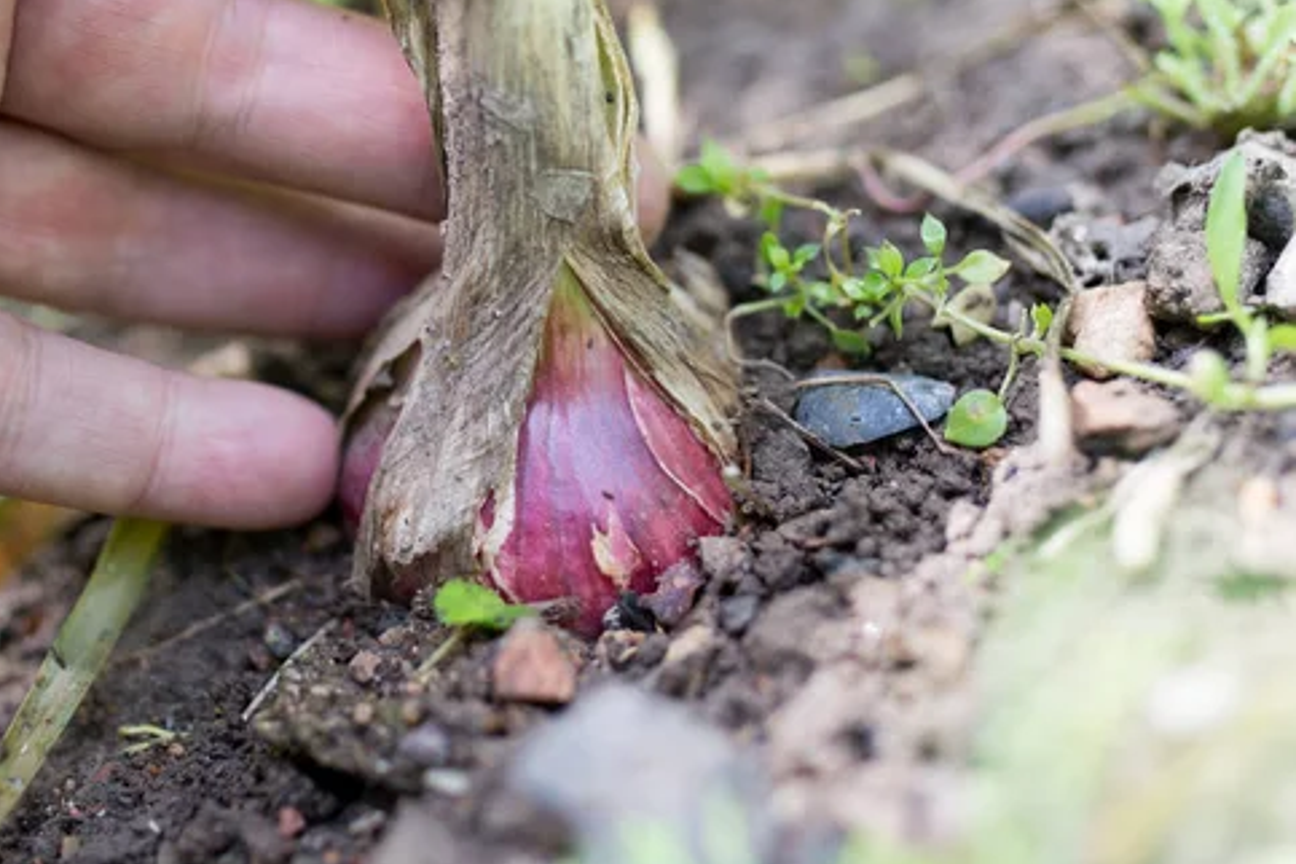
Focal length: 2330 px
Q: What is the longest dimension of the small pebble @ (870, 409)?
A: 16 millimeters
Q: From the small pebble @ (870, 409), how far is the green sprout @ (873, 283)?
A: 13 millimeters
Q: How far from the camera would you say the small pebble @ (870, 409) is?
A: 239 millimeters
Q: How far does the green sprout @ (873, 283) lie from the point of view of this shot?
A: 241 millimeters
